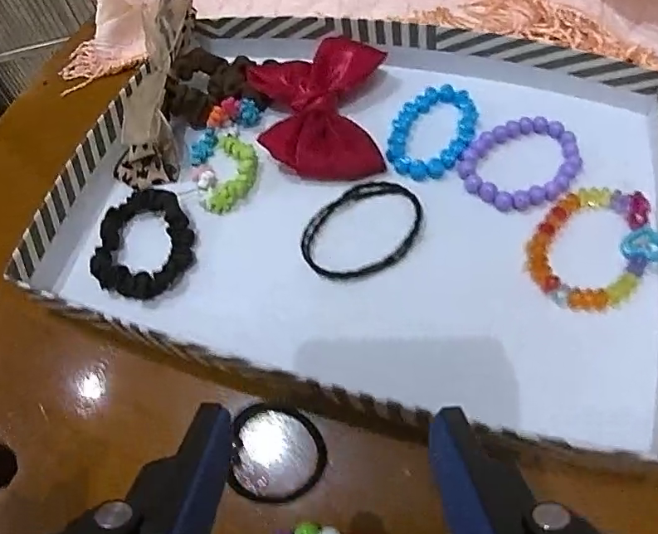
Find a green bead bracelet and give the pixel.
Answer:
(231, 177)

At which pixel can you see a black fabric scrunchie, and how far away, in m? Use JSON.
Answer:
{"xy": [143, 243], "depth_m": 0.274}

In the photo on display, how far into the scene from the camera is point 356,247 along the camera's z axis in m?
0.25

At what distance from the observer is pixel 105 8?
366 millimetres

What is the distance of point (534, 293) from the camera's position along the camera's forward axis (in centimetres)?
22.1

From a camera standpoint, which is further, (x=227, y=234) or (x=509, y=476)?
(x=227, y=234)

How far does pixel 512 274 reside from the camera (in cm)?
22.8

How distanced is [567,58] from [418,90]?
0.10m

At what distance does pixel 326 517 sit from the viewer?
187mm

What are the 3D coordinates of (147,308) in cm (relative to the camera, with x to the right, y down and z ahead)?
(-9.4, 2.1, 25.1)

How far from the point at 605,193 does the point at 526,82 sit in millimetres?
98

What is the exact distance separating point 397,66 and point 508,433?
0.25 metres

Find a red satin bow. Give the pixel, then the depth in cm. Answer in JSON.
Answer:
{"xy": [319, 110], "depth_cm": 27.9}

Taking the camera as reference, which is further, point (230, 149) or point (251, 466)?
point (230, 149)

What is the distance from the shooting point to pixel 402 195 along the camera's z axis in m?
0.26

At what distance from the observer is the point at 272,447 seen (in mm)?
206

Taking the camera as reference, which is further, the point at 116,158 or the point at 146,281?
the point at 116,158

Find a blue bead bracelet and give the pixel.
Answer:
(429, 133)

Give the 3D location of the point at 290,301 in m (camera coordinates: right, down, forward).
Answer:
(-0.018, 0.016, 0.240)

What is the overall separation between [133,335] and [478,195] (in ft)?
0.60

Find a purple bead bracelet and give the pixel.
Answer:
(520, 164)

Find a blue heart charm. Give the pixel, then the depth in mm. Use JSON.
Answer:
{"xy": [643, 246], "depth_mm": 214}

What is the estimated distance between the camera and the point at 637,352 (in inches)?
7.75
